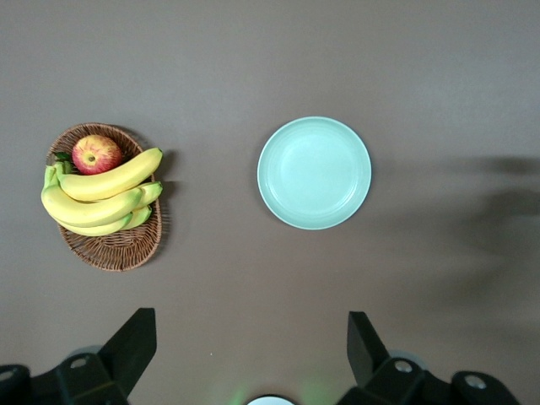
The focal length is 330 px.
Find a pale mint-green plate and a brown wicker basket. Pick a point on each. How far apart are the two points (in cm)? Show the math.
Pale mint-green plate: at (314, 170), depth: about 59.2 cm
Brown wicker basket: at (122, 251), depth: about 64.5 cm
Offset across the image: about 40.2 cm
Depth offset = 64.5 - 59.2 = 5.3 cm
Straight-line distance = sqrt(offset across the image^2 + depth offset^2) = sqrt(40.2^2 + 5.3^2) = 40.5 cm
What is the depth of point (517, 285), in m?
0.618
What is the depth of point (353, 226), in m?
0.614
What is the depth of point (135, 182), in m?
0.547
